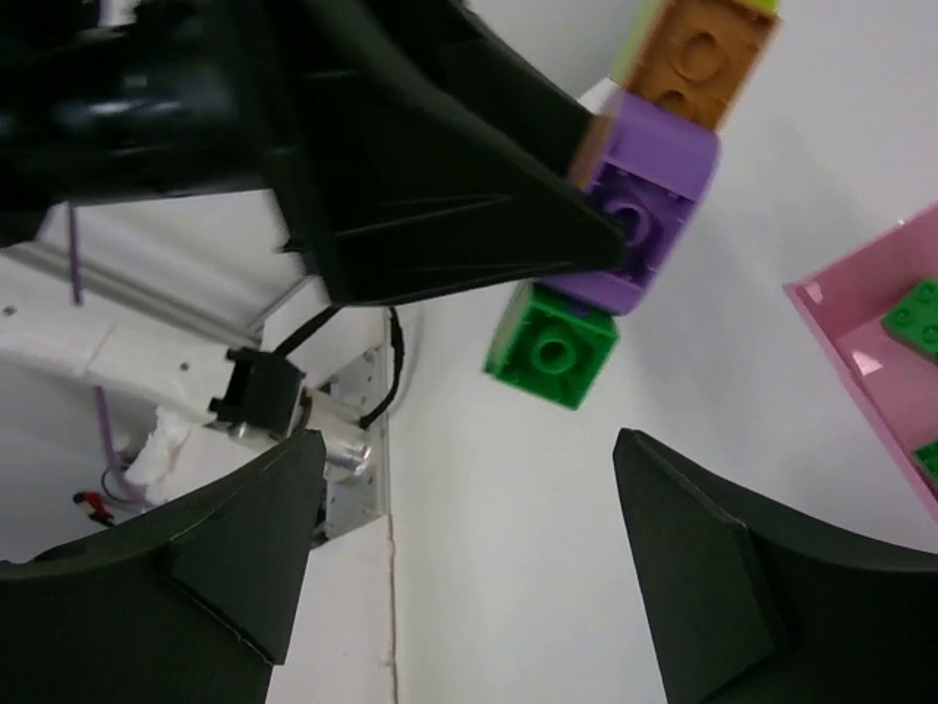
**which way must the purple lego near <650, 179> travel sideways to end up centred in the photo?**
left

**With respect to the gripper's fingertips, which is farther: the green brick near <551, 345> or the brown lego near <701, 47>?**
brown lego

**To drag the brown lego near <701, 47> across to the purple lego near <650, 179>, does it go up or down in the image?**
down

